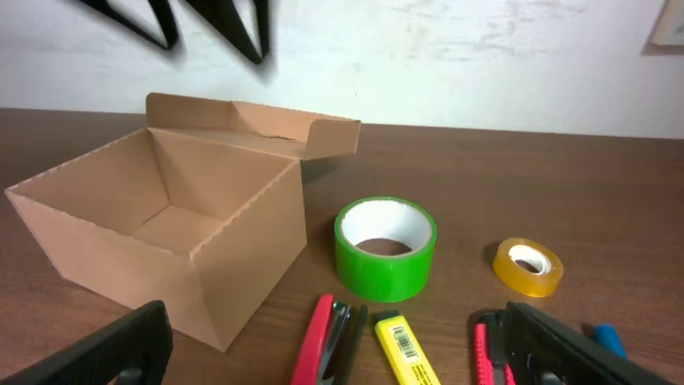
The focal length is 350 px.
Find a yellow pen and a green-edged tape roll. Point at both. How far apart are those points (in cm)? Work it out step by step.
Yellow pen: pixel (412, 368), depth ≈ 23.2 cm
Green-edged tape roll: pixel (386, 278), depth ≈ 28.0 cm
Difference across the image ≈ 5.0 cm
Depth difference = 28.0 − 23.2 = 4.8 cm
Distance = √(difference across the image² + depth difference²) = √(5.0² + 4.8²) = 6.9 cm
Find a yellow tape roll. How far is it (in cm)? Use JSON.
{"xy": [521, 252], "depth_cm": 32.5}
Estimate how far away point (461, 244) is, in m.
0.356
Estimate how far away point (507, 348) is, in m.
0.094
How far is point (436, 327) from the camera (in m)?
0.275
